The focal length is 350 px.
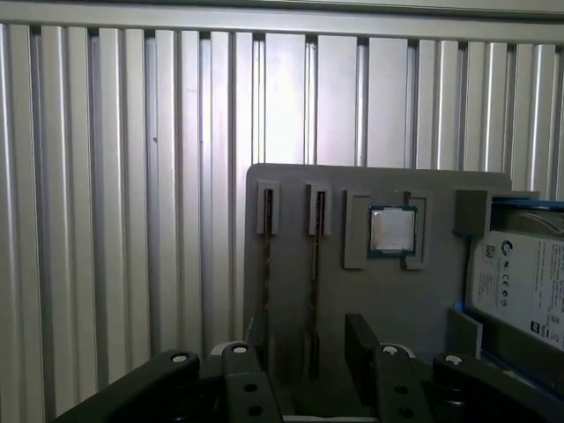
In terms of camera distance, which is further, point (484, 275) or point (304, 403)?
point (304, 403)

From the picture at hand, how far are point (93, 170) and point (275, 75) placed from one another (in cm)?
15.2

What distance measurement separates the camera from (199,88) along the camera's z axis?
0.842 ft

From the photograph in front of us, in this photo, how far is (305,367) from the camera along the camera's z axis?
25.3cm

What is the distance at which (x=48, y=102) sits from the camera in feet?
0.821

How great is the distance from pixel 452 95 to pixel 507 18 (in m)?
0.079

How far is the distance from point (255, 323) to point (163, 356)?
0.044m

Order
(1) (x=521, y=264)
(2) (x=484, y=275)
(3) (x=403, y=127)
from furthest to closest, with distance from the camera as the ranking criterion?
(3) (x=403, y=127)
(2) (x=484, y=275)
(1) (x=521, y=264)

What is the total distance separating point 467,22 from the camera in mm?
265

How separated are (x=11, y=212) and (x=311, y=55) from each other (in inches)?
9.91

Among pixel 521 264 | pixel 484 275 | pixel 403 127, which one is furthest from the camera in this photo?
pixel 403 127

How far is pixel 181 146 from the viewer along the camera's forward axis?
0.849 ft

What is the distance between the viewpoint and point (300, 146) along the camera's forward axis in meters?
0.264

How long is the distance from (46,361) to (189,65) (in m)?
0.249

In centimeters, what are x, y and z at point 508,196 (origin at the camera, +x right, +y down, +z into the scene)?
(15.0, -1.3, 22.9)

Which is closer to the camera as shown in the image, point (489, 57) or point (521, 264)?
point (521, 264)

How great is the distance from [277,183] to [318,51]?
10.9cm

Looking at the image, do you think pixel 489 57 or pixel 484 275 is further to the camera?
pixel 489 57

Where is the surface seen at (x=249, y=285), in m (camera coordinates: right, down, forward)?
(-0.025, 0.053, 0.260)

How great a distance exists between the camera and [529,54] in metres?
0.271

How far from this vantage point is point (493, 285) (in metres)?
0.237

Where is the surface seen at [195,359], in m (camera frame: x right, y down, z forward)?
(-0.025, 0.042, 0.100)

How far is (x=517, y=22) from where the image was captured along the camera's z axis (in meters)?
0.272
